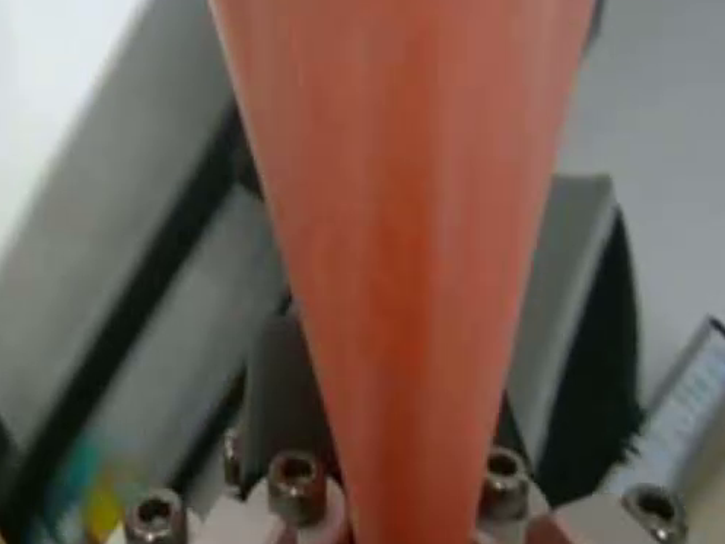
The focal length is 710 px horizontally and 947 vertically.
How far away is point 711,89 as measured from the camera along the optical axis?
8.494 feet

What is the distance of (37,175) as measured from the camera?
30.88 inches

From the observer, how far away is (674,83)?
2625 millimetres

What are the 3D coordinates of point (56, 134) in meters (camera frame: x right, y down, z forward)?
(-0.348, -0.117, 0.772)

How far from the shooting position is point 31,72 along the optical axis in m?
0.759

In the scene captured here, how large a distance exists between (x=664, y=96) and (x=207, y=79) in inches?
84.57

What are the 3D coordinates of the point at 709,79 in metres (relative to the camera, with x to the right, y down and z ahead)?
(1.194, -0.499, 2.592)

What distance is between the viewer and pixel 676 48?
2633 millimetres

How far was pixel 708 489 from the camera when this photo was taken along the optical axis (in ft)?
2.885

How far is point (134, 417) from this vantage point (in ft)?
3.962

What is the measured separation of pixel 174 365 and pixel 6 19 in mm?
556

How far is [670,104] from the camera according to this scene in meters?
2.620

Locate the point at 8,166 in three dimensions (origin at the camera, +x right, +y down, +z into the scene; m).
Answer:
(-0.399, -0.089, 0.759)

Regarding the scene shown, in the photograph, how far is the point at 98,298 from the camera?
1.001 m

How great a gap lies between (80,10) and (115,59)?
0.053m
